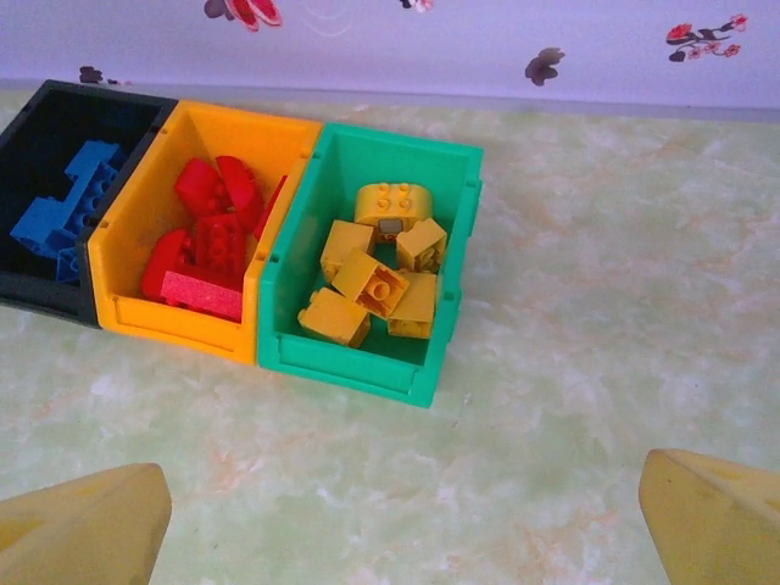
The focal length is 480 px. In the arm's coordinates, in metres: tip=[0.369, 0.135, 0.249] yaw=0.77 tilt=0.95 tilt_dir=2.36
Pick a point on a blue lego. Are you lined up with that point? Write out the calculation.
Blue lego: pixel (50, 226)
Going straight down, the gripper lands at: (413, 534)
Error right in the picture ≈ -0.280 m
Error up in the picture ≈ 0.220 m
Picture right, in the arm's axes = (cos(yaw), sin(yaw)) = (cos(0.77), sin(0.77)) = (0.718, 0.696)
Picture up, in the arm's axes = (-sin(yaw), cos(yaw)) = (-0.696, 0.718)
Move = error right * picture right + error up * picture up = -0.280 * (0.718, 0.696) + 0.220 * (-0.696, 0.718) = (-0.354, -0.037) m
Target = tip + move = (0.369, 0.135) + (-0.354, -0.037) = (0.015, 0.098) m
Distance to move = sqrt((-0.354)^2 + (-0.037)^2) = 0.356 m
Lined up (within 0.02 m)? 0.356 >= 0.02, so no
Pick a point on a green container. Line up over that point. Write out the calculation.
Green container: pixel (399, 368)
Going straight down, the gripper lands at: (413, 534)
Error right in the picture ≈ -0.006 m
Error up in the picture ≈ 0.093 m
Picture right, in the arm's axes = (cos(yaw), sin(yaw)) = (cos(0.77), sin(0.77)) = (0.718, 0.696)
Picture up, in the arm's axes = (-sin(yaw), cos(yaw)) = (-0.696, 0.718)
Move = error right * picture right + error up * picture up = -0.006 * (0.718, 0.696) + 0.093 * (-0.696, 0.718) = (-0.069, 0.063) m
Target = tip + move = (0.369, 0.135) + (-0.069, 0.063) = (0.300, 0.198) m
Distance to move = sqrt((-0.069)^2 + 0.063^2) = 0.093 m
Lined up already (within 0.02 m)? 0.093 >= 0.02, so no
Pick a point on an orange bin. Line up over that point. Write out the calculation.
Orange bin: pixel (274, 145)
Going straight down, the gripper lands at: (413, 534)
Error right in the picture ≈ -0.100 m
Error up in the picture ≈ 0.274 m
Picture right, in the arm's axes = (cos(yaw), sin(yaw)) = (cos(0.77), sin(0.77)) = (0.718, 0.696)
Picture up, in the arm's axes = (-sin(yaw), cos(yaw)) = (-0.696, 0.718)
Move = error right * picture right + error up * picture up = -0.100 * (0.718, 0.696) + 0.274 * (-0.696, 0.718) = (-0.263, 0.127) m
Target = tip + move = (0.369, 0.135) + (-0.263, 0.127) = (0.106, 0.262) m
Distance to move = sqrt((-0.263)^2 + 0.127^2) = 0.292 m
Lined up already (within 0.02 m)? 0.292 >= 0.02, so no
